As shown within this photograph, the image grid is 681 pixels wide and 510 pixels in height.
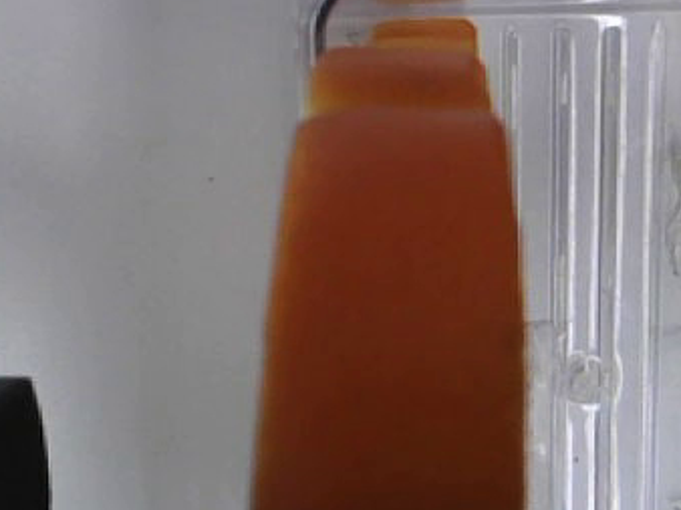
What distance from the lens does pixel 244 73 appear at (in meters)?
0.189

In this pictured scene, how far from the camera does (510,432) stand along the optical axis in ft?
0.232

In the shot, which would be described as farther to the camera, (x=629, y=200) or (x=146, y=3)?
(x=629, y=200)

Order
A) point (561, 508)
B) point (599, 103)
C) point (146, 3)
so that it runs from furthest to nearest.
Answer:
point (561, 508), point (599, 103), point (146, 3)

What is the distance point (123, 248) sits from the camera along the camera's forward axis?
192 millimetres

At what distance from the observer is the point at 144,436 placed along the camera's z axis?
0.202 meters

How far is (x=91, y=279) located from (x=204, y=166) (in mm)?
30

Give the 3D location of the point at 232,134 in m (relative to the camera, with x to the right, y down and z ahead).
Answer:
(-0.021, -0.023, 0.191)

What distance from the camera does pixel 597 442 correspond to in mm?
224

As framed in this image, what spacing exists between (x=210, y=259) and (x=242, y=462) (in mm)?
43

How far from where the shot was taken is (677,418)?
22.7 centimetres

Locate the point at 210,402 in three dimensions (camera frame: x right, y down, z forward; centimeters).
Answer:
(-2.6, 2.9, 20.3)

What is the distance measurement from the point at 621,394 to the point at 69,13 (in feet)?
0.462

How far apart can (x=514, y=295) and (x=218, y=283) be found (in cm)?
13.0

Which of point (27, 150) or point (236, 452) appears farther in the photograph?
point (236, 452)

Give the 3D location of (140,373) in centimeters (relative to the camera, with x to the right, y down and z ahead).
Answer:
(-3.9, 2.3, 19.8)

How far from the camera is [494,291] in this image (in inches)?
2.88

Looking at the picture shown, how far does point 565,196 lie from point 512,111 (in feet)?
0.072

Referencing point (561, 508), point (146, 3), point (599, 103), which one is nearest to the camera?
point (146, 3)

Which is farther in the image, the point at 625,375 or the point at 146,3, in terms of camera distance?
the point at 625,375

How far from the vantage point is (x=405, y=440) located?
0.071 metres

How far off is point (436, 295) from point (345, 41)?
12.5cm

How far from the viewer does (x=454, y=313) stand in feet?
0.240
